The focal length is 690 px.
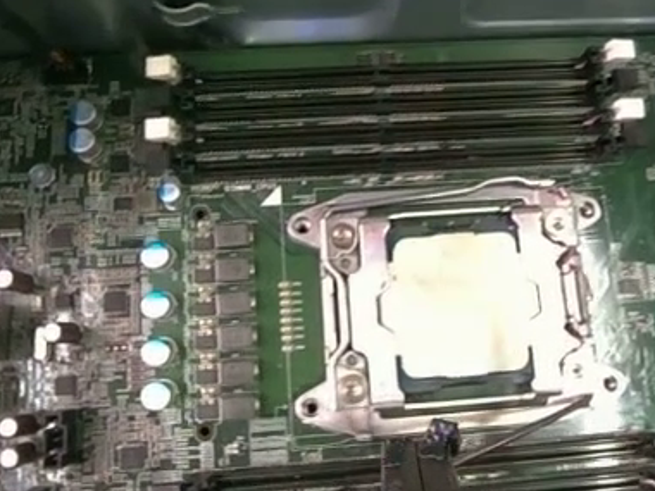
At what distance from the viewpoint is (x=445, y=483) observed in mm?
130

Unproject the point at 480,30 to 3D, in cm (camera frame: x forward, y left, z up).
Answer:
(23.1, -5.3, 7.5)

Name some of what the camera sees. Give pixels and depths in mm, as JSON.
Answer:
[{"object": "cpu", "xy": [462, 300], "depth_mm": 212}]

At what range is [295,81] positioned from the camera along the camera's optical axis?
22.8 centimetres

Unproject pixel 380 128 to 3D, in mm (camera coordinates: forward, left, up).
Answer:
(225, -18, 39)

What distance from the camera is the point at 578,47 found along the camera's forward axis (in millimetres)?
231

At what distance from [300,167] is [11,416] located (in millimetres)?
115

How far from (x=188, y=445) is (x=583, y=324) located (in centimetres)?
12.8

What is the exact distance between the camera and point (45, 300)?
220mm

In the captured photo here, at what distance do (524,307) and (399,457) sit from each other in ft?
0.287

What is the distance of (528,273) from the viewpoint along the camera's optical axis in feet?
0.702

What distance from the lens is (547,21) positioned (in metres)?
0.227

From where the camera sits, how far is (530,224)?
217 mm

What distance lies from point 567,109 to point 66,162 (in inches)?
6.65

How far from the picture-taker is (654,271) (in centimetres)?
22.2
